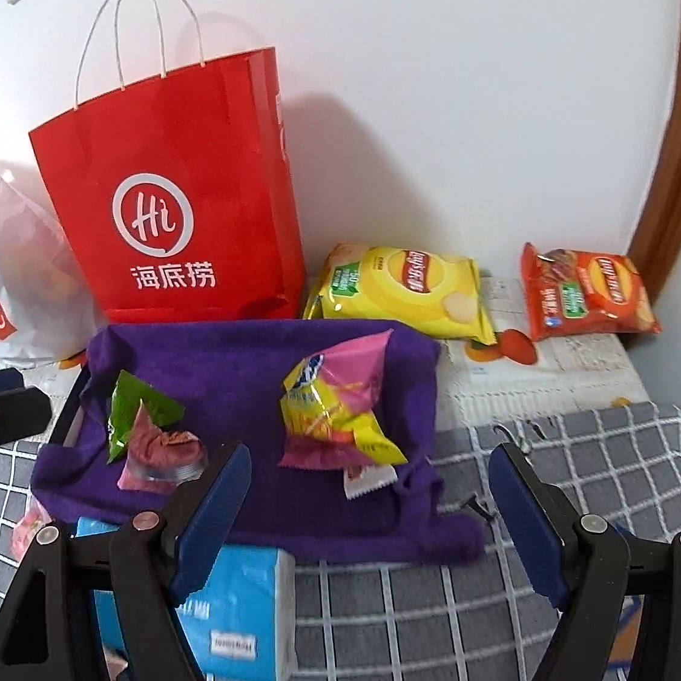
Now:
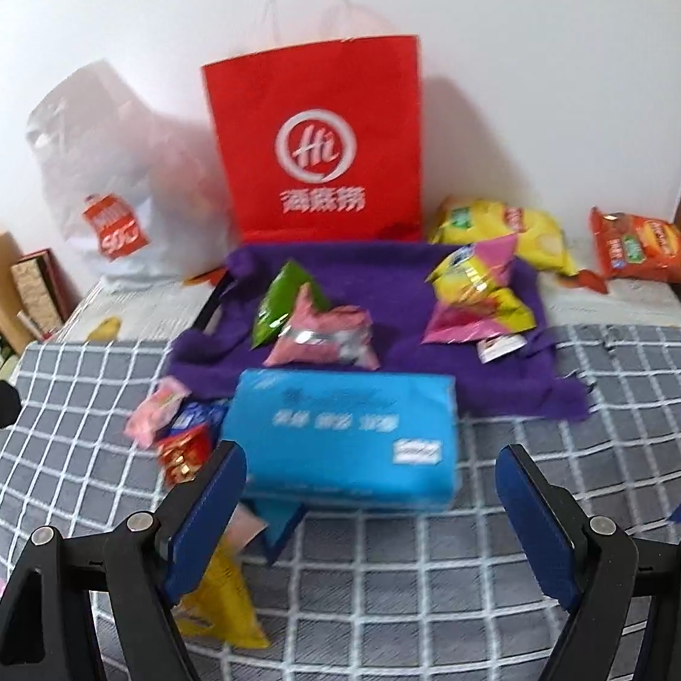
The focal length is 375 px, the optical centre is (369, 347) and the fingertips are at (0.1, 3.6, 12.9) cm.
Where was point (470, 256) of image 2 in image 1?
[316, 377]
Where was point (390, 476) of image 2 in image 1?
[212, 662]
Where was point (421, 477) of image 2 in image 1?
[242, 668]
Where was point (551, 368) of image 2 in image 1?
[430, 512]
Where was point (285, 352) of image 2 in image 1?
[129, 480]
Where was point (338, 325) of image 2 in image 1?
[170, 460]
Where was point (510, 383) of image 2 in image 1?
[369, 541]
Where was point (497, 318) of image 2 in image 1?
[358, 449]
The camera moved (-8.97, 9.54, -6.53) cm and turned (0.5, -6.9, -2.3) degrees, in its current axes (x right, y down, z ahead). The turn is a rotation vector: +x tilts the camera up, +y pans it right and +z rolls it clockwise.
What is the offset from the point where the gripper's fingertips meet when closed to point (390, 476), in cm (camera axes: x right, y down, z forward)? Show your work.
In image 1: (212, 662)
Lens distortion: too large to triangulate
Estimated depth ≈ 20.7 cm
Right of the camera ≈ 1.2 cm
Down from the camera ≈ 7.4 cm
From the fingertips = (right, down, depth) - fingertips = (1.2, 7.4, 20.7) - (0.1, 3.6, 12.9) = (1.1, 3.8, 7.8) cm
If I closed now, would that point be between the fingertips? no
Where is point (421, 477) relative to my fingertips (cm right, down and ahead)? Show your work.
In image 1: (242, 668)
Lens distortion: too large to triangulate
Estimated depth ≈ 20.6 cm
Right of the camera ≈ 3.0 cm
Down from the camera ≈ 7.5 cm
From the fingertips = (right, down, depth) - fingertips = (3.0, 7.5, 20.6) - (0.1, 3.6, 12.9) = (2.9, 3.9, 7.7) cm
If I closed now, would that point be between the fingertips? no
